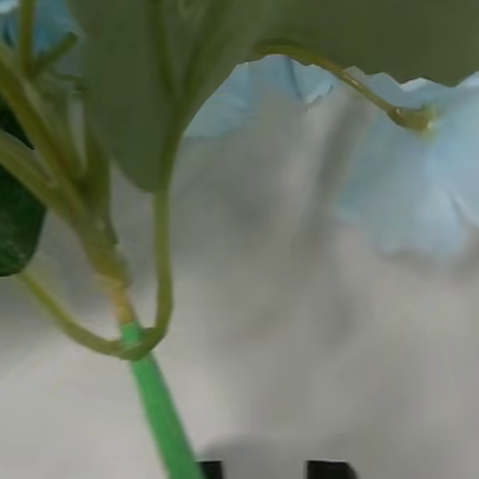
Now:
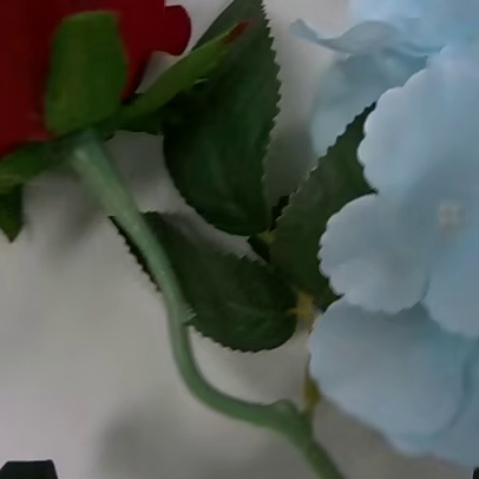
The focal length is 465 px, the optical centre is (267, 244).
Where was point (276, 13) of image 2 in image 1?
out of view
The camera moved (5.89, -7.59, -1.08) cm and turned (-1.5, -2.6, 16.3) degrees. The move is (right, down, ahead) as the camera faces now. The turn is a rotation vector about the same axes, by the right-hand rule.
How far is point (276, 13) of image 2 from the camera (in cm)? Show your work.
Same point in image 1: out of view, so can't triangulate
Depth by eye ≈ 13.9 cm
